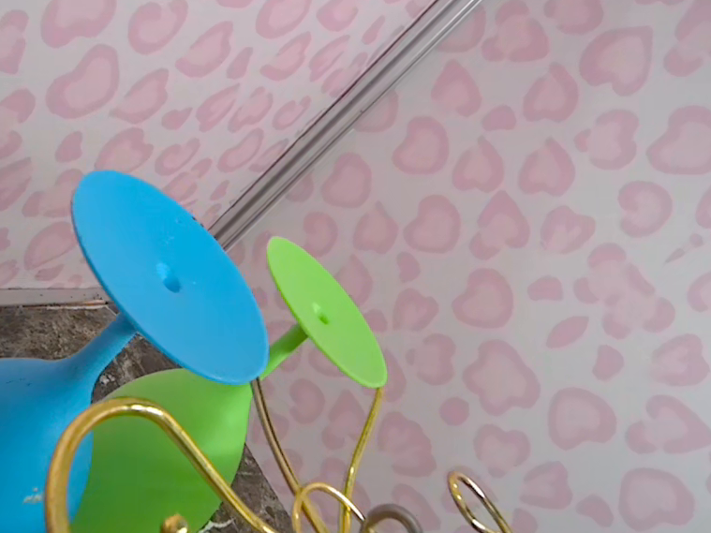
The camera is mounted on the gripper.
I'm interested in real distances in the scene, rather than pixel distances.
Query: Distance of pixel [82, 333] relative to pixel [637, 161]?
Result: 66.6 centimeters.
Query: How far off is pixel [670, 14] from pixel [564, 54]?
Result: 10.6 centimeters.
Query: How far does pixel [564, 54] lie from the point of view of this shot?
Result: 83.6 centimeters.
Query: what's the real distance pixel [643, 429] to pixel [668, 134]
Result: 31.4 centimeters.
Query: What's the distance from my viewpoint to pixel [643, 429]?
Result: 81.2 centimeters.
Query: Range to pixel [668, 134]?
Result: 81.2 centimeters.
